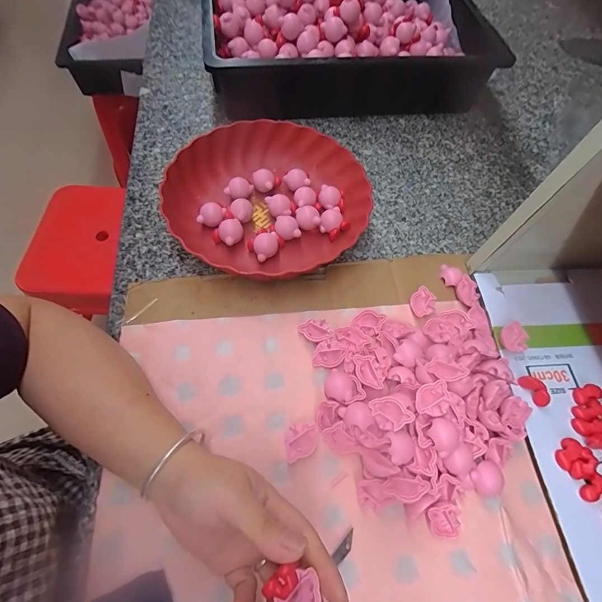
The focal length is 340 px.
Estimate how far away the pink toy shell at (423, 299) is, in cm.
38.2
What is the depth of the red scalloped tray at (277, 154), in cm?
42.3
